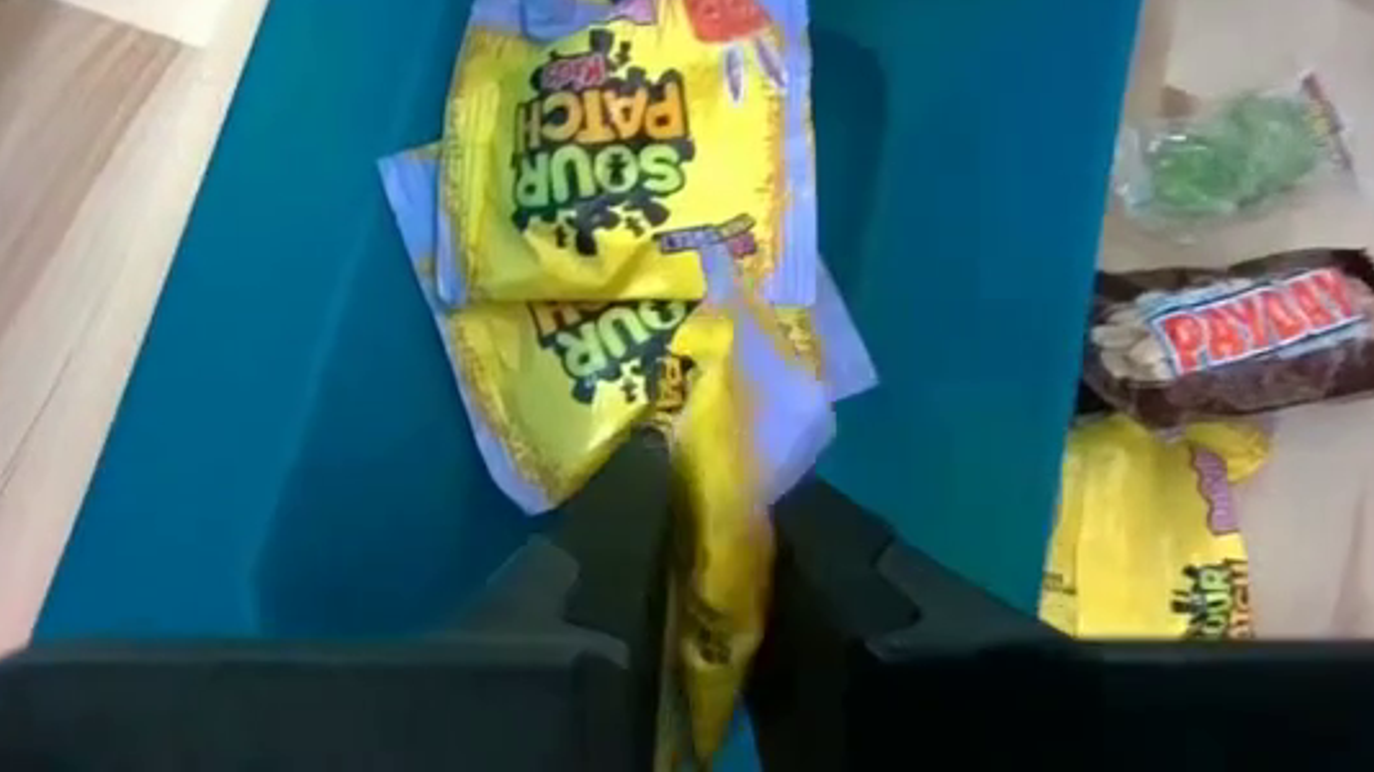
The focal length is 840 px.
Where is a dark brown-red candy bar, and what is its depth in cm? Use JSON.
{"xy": [1269, 333], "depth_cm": 18.0}
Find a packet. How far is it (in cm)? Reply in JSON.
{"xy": [629, 142], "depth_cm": 15.8}
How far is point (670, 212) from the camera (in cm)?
15.7
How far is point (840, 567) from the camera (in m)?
0.068
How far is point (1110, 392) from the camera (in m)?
0.175
